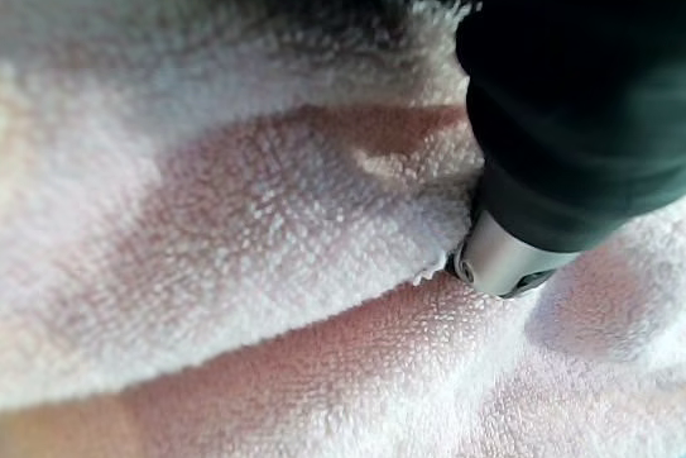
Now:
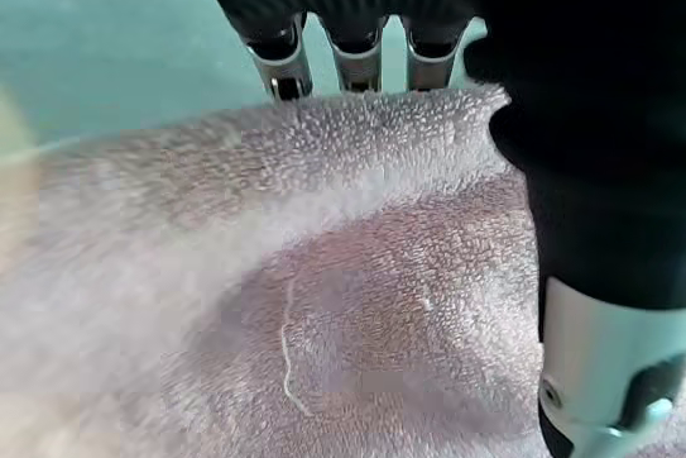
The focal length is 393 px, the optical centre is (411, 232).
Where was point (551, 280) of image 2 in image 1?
on the gripper
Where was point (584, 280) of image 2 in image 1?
on the gripper
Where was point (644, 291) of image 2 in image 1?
on the gripper
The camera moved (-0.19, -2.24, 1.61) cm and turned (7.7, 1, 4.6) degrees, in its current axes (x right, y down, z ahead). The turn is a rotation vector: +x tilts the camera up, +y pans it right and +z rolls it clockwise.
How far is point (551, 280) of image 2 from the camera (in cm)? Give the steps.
Match in image 1: it moves with the camera, so can't triangulate
Depth ≈ 7.8 cm
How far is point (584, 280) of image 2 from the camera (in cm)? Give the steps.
Match in image 1: it moves with the camera, so can't triangulate
Depth ≈ 7.0 cm
